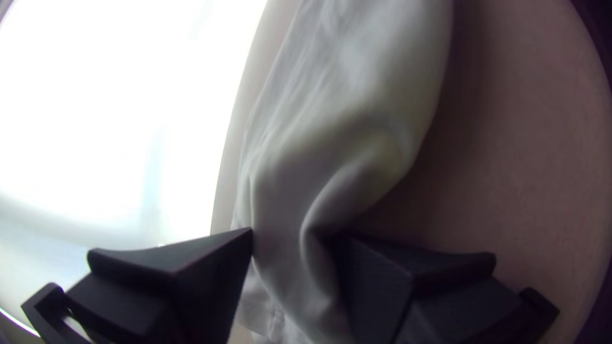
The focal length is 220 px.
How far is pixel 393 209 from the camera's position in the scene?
79 mm

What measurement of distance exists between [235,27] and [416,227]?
676mm

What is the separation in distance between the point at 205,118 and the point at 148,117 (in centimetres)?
15.7

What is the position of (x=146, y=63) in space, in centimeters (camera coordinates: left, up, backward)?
(39.0, 30.5, -44.2)

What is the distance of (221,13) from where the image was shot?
0.51 meters

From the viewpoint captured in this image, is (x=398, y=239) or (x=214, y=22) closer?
(x=398, y=239)

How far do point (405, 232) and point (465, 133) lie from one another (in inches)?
1.71

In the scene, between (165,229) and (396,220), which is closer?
(396,220)

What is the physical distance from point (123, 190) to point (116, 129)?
16.1 centimetres

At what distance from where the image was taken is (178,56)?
1.575 feet

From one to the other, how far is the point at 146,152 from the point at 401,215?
1.897 feet

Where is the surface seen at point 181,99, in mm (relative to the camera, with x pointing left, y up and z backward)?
(285, 202, -500)

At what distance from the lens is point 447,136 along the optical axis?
6.4 cm

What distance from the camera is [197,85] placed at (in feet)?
1.68

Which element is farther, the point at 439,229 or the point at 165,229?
the point at 165,229

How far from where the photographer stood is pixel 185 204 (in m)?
0.53

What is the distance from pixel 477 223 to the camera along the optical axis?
0.167 feet

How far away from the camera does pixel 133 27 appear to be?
395 millimetres

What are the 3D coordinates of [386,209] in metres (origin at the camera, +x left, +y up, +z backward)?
(-0.038, -0.013, -0.081)

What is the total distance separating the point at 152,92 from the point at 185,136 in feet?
0.51

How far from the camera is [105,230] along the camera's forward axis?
418 mm
